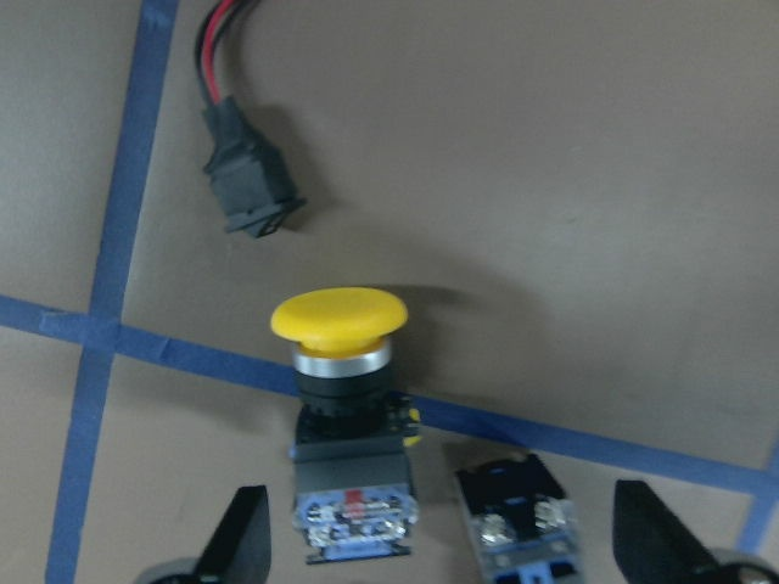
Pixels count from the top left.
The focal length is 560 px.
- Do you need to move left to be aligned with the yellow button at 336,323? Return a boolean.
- true
